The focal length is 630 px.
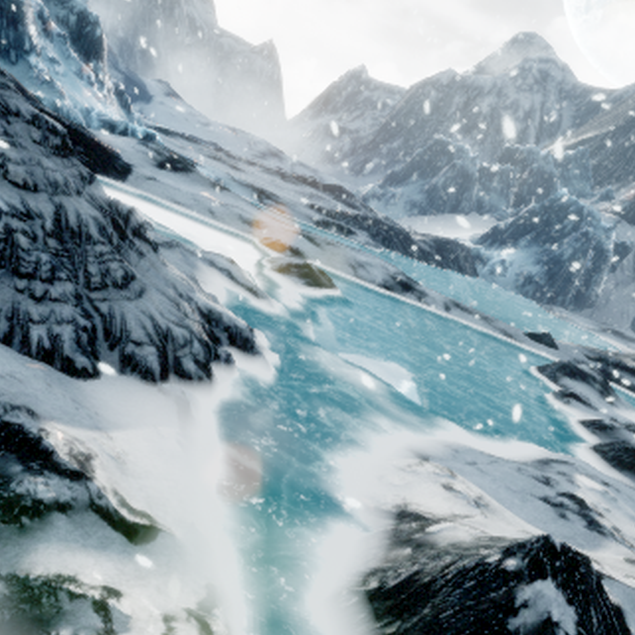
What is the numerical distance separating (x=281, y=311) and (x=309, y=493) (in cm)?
357

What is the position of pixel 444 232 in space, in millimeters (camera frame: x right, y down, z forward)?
(8119, -5513, 42704)

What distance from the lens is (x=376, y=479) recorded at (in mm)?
3812

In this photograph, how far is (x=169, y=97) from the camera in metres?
68.5

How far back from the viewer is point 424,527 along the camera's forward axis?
312cm

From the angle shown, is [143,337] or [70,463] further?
[143,337]

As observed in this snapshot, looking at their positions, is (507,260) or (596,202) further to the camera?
(596,202)

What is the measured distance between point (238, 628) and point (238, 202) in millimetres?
11649

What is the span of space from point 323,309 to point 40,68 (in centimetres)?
1116

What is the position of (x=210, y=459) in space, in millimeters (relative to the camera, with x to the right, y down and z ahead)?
(-570, 753, 3274)

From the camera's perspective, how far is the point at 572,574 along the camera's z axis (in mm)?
2363

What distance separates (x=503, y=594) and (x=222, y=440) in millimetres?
1862

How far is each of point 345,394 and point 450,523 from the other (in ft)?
7.63

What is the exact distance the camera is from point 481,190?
4927 cm

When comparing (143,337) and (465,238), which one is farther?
(465,238)

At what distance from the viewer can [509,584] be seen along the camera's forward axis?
230cm

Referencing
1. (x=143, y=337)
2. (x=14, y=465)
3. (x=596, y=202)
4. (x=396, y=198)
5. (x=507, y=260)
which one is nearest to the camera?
(x=14, y=465)

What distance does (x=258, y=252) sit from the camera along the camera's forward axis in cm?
1071

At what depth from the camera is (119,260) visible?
13.5 feet

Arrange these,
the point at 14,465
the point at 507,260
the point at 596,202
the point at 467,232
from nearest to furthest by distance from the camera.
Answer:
1. the point at 14,465
2. the point at 507,260
3. the point at 467,232
4. the point at 596,202

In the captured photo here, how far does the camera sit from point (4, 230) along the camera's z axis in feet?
11.2

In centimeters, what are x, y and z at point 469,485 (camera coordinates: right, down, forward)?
(94, 106, 404)

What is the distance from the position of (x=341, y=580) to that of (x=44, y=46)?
57.3 ft
